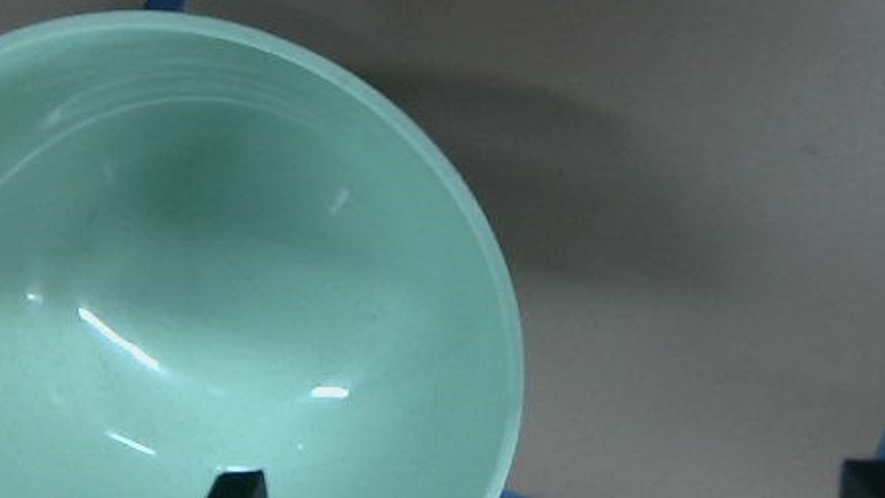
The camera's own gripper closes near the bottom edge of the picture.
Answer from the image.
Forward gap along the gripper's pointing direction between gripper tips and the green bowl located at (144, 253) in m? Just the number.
0.076

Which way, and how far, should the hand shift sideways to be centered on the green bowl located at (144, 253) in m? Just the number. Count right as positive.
-0.096

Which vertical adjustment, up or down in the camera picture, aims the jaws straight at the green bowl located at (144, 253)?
up

